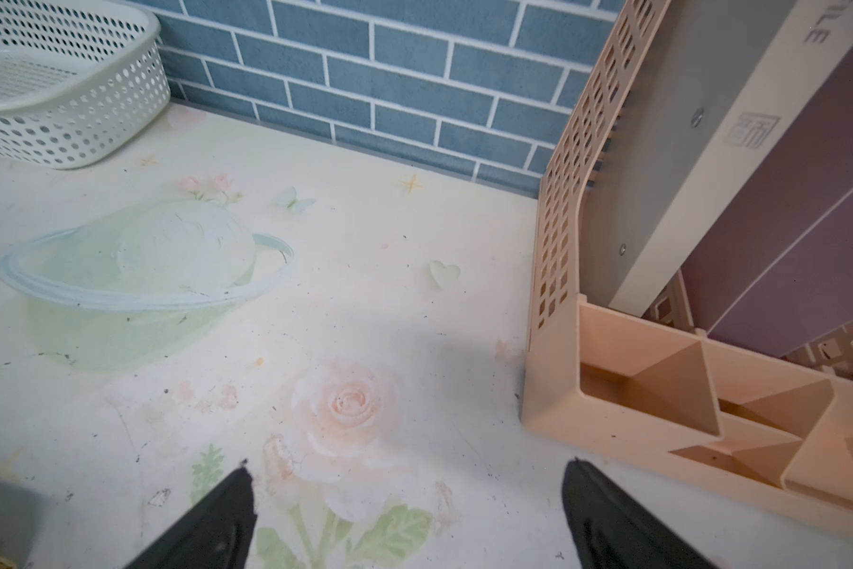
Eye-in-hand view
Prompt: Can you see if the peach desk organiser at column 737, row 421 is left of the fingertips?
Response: nope

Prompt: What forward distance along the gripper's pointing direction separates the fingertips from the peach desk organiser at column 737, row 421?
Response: 102mm in the pointing direction.

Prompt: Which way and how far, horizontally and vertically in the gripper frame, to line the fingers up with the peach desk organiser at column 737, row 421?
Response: The gripper should go 234mm to the right and 87mm down.

